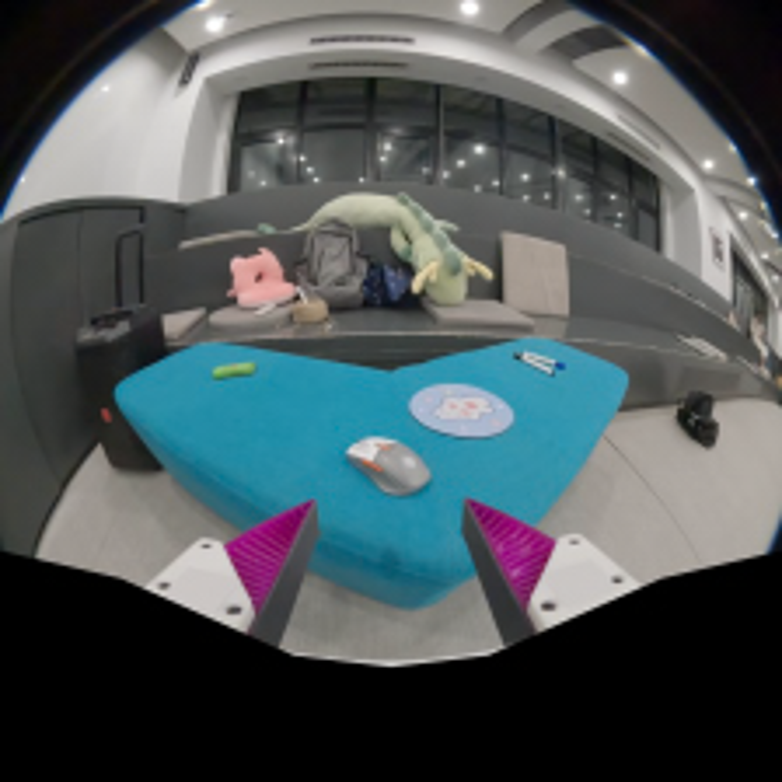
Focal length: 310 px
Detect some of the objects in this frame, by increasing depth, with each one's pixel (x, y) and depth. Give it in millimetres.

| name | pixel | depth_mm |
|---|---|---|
| gray computer mouse | [392, 466] | 383 |
| round blue mouse pad | [452, 410] | 571 |
| gray cushion | [232, 319] | 1136 |
| gray cushion | [179, 322] | 1153 |
| tan pouch | [312, 308] | 1171 |
| green dragon plush toy | [441, 267] | 1241 |
| gray cushion | [473, 312] | 1301 |
| gray backpack | [333, 267] | 1330 |
| pink plush toy | [260, 281] | 1371 |
| gray cushion | [532, 267] | 1517 |

